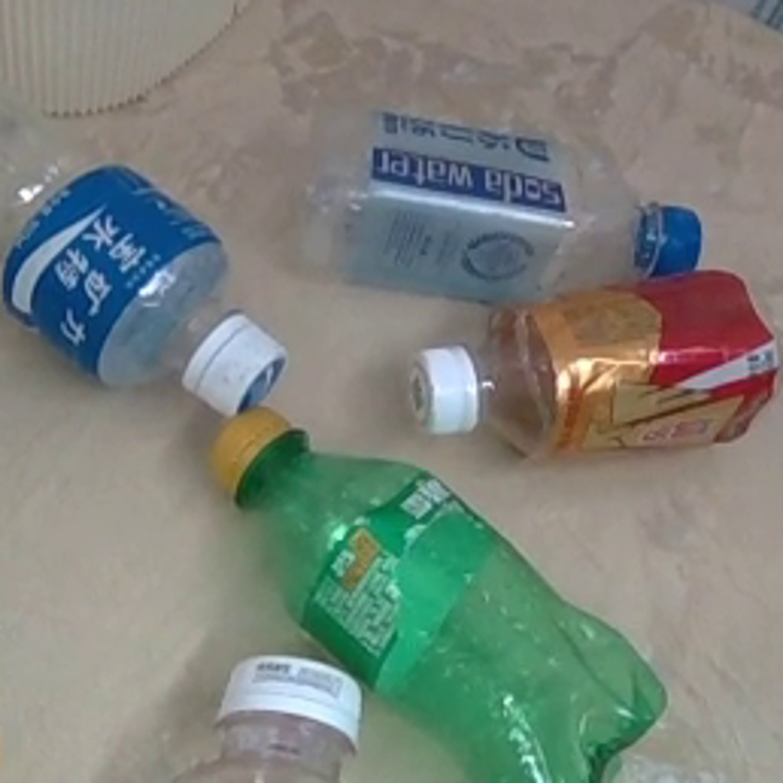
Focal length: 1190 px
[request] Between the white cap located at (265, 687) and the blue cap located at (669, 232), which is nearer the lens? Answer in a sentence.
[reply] The closer one is the white cap.
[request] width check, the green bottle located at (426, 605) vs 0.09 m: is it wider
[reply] no
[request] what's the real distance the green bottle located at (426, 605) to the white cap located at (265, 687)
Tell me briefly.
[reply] roughly 0.050 m
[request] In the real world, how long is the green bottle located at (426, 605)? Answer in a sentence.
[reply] I'd put the green bottle located at (426, 605) at 0.157 m.
